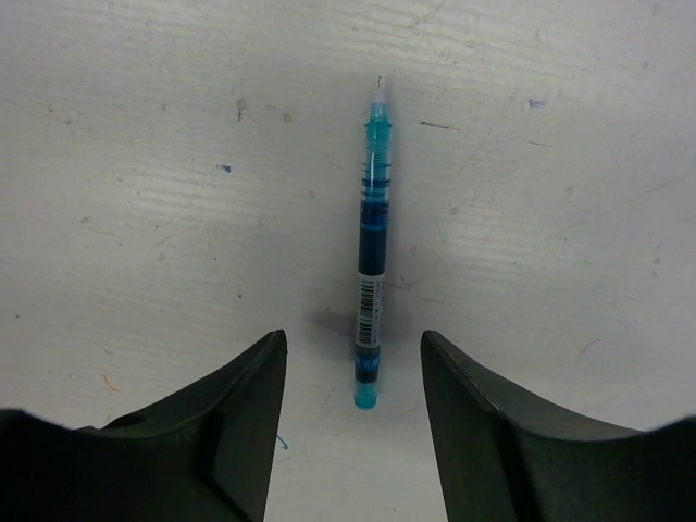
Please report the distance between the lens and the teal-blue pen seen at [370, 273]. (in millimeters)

Somewhere near 149 mm.

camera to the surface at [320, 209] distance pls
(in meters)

Depth: 0.150 m.

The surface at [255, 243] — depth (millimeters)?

155 mm from the camera.

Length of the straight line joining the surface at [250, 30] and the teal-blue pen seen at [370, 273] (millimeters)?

About 85 mm.

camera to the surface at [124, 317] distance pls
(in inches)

I'd say 6.6 in.

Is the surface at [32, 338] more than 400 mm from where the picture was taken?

No

